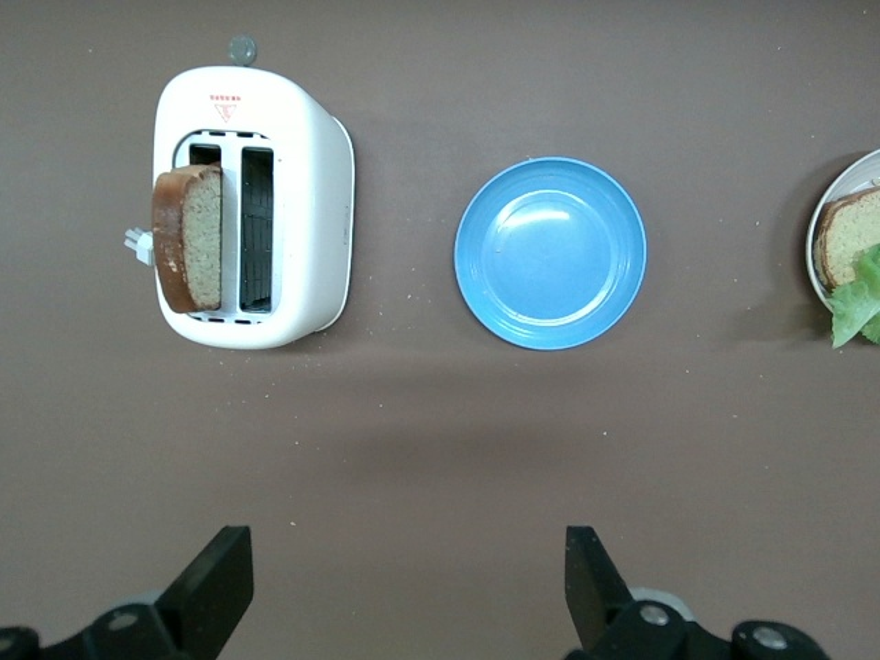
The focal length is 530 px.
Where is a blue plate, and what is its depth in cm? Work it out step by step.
Location: (552, 248)
Endpoints: (481, 322), (620, 184)
Apparent size = √((620 − 481)² + (322 − 184)²) = 196 px
True size ≈ 20.0 cm
Distance from the camera = focal length × true size ÷ apparent size = 530 × 20.0 ÷ 196 = 54.1 cm
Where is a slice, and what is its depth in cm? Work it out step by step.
Location: (187, 193)
Endpoints: (187, 167), (187, 311)
Apparent size = 311 − 167 = 144 px
True size ≈ 10.1 cm
Distance from the camera = focal length × true size ÷ apparent size = 530 × 10.1 ÷ 144 = 37.2 cm
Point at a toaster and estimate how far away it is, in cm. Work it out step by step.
Location: (239, 117)
Endpoints: (253, 69), (253, 348)
Apparent size = 348 − 69 = 279 px
True size ≈ 21.8 cm
Distance from the camera = focal length × true size ÷ apparent size = 530 × 21.8 ÷ 279 = 41.4 cm
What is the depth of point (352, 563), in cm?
63.9
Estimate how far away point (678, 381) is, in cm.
59.7
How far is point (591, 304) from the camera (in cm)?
57.5
